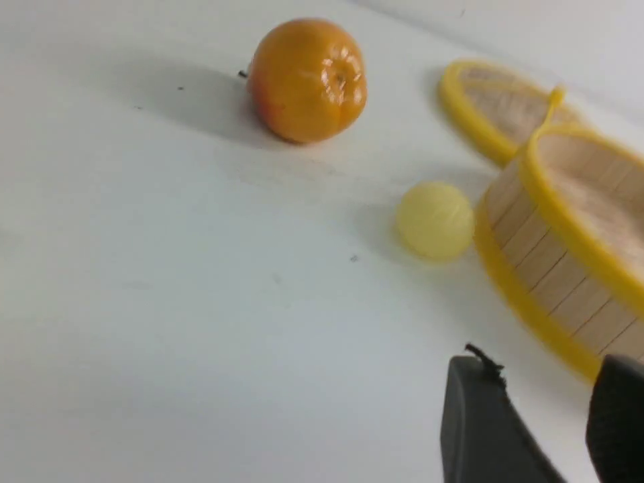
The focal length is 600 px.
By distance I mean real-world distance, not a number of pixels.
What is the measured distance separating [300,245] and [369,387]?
0.311 feet

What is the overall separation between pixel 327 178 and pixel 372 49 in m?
0.290

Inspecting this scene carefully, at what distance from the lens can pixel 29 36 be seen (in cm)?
38.9

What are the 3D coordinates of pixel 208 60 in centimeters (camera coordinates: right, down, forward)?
(-8.8, -14.0, 47.1)

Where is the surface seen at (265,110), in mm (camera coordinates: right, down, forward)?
(-37, -87, 401)

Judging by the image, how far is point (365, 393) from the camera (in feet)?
0.947

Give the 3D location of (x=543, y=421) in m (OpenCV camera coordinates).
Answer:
(0.122, 0.099, 0.337)

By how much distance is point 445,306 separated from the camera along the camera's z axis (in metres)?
0.369

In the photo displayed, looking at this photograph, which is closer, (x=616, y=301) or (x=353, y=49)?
(x=616, y=301)

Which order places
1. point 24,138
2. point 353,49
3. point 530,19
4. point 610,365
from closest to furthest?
1. point 610,365
2. point 24,138
3. point 353,49
4. point 530,19

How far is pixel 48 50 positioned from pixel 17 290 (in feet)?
0.684

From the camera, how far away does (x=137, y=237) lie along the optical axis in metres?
0.295

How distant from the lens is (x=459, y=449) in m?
0.097

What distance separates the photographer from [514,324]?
15.43 inches

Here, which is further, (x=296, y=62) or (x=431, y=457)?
(x=296, y=62)

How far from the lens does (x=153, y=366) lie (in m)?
0.245

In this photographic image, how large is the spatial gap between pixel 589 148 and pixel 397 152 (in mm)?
162

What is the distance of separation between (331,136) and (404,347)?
0.166m

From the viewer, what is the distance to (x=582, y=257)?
1.200 feet

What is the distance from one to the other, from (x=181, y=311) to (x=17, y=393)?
7.8cm

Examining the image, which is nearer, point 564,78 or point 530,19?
point 530,19

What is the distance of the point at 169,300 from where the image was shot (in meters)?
0.274

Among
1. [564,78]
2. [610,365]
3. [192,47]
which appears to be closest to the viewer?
[610,365]
